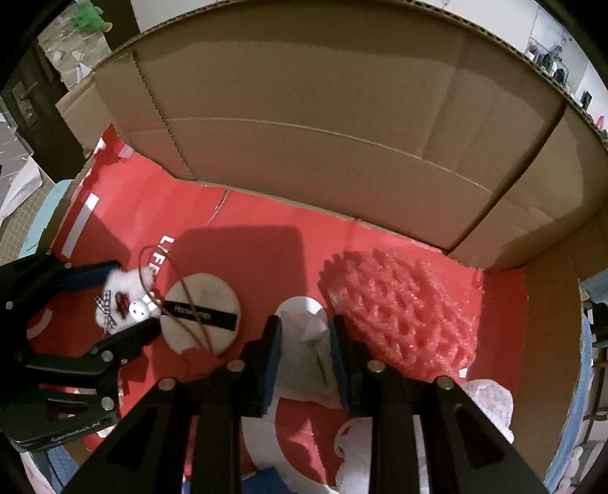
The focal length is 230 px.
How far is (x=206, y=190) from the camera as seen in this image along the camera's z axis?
172 millimetres

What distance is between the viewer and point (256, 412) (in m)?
0.06

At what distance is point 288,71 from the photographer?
7.4 centimetres

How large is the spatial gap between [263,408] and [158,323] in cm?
9.4

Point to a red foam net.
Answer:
[399, 312]

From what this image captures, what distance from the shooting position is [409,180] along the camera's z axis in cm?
10.8

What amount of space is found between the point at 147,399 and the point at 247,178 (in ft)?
0.48

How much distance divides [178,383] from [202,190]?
154 millimetres

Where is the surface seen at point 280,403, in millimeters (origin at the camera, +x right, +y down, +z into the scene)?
(-14, 79, 115)

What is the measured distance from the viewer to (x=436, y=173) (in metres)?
0.10

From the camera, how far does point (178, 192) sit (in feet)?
0.57

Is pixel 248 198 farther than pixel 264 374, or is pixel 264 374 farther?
pixel 248 198

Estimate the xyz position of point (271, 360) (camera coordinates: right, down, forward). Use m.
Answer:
(-0.014, 0.040, 0.089)

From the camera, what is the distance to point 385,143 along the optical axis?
9.4cm

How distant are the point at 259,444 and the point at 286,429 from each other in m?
0.02

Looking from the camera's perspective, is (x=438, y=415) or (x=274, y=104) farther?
(x=274, y=104)

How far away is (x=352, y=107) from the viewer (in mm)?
83

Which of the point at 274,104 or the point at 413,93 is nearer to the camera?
the point at 413,93
